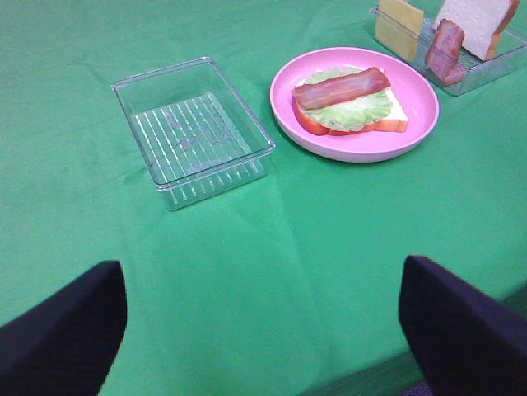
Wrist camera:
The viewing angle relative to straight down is 37°.
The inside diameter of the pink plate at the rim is 19.7 centimetres.
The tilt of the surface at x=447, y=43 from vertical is 11°.
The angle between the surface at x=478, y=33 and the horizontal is 88°.
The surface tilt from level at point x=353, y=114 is 4°.
